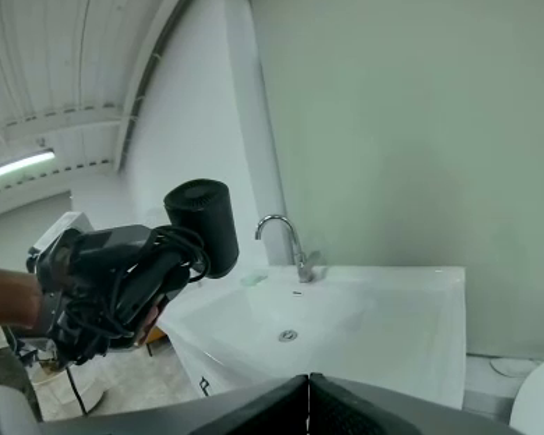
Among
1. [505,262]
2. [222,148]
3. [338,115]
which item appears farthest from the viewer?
[222,148]

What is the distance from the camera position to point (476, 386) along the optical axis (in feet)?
1.013

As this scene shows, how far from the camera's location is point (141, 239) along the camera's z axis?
0.167m

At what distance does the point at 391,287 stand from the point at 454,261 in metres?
0.233

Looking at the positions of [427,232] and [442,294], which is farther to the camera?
[427,232]

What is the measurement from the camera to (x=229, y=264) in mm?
257

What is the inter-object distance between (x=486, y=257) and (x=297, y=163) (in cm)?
77.8

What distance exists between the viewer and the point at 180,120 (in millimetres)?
1391

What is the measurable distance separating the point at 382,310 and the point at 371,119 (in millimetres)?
611

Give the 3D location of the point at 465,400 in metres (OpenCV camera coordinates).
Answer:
(0.572, 0.530, 0.309)

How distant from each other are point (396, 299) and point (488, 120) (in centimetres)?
57.2

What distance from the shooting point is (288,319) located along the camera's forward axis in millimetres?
676

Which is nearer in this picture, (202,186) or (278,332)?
(202,186)

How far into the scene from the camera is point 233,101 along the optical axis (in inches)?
36.67

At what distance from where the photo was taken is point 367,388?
0.227 ft

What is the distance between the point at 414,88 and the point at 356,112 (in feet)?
0.686

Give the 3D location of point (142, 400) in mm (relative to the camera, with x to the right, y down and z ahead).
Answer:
(-1051, 1271, 1121)

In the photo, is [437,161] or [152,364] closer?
[437,161]

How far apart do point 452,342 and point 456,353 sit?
0.112 feet

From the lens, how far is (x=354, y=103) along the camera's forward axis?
68.9 cm

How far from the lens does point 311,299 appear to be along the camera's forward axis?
0.629 meters

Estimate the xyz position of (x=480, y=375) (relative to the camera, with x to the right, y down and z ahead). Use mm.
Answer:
(643, 466, 333)

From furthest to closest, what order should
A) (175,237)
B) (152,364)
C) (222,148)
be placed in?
(152,364) → (222,148) → (175,237)
